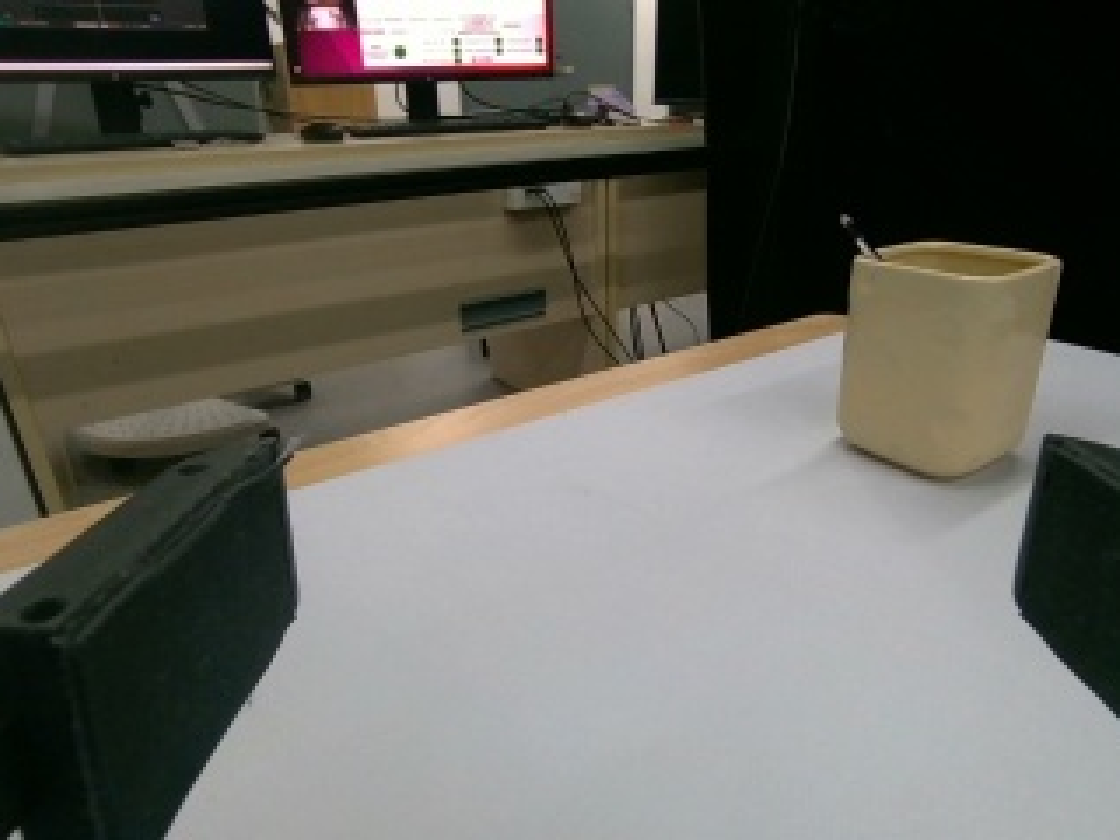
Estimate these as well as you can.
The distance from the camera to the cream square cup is 36.1 cm.
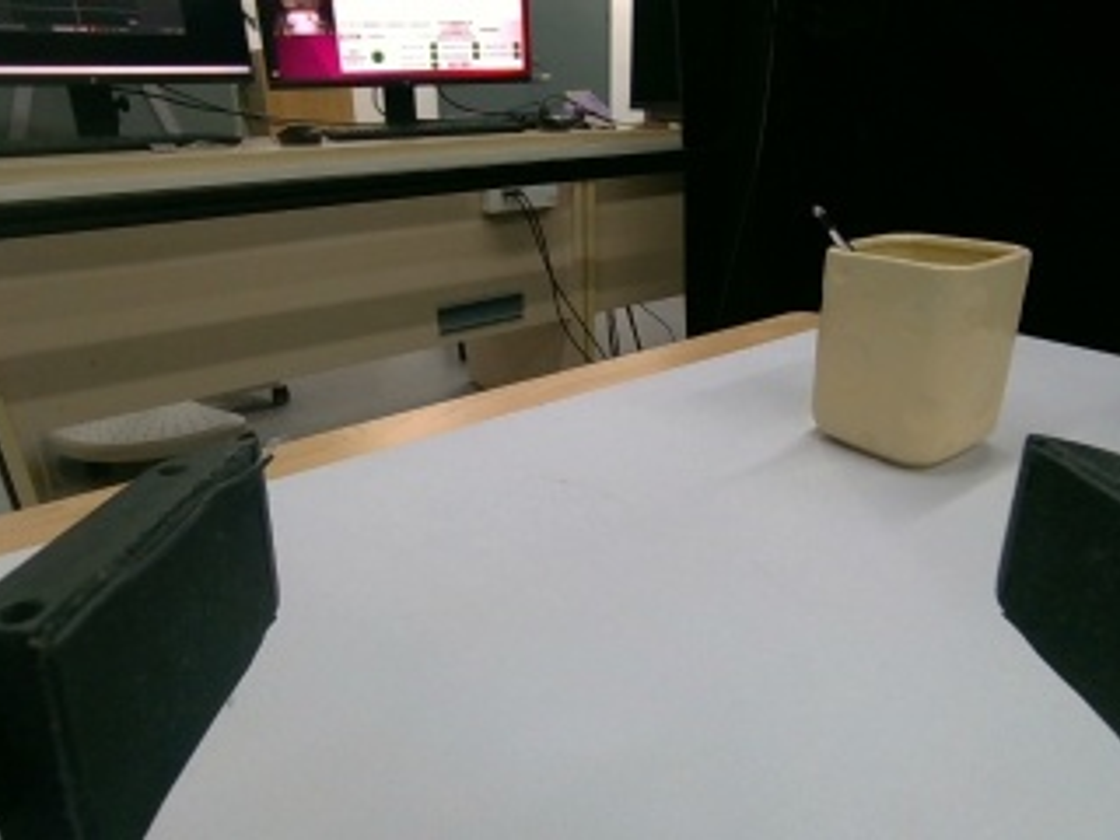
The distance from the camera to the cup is 36.6 cm.
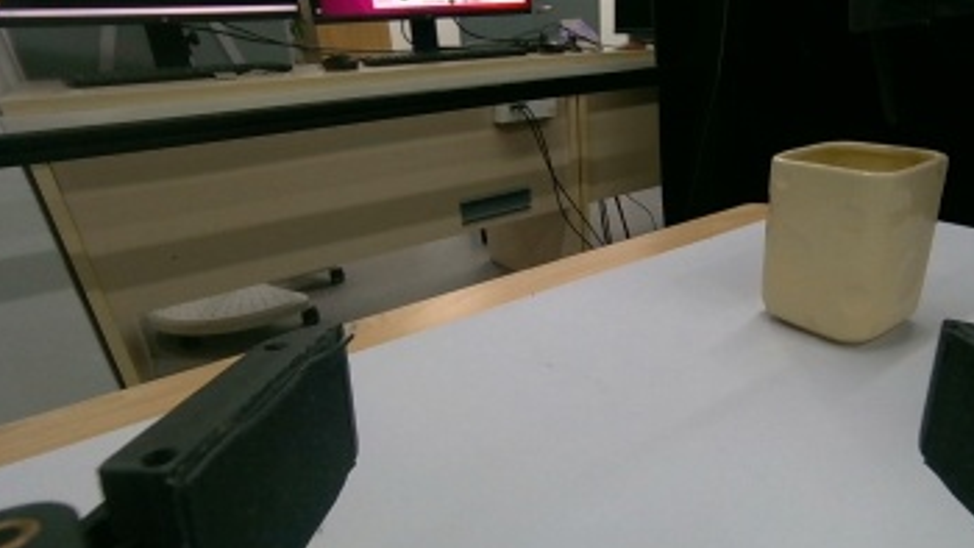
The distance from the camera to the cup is 33.3 cm.
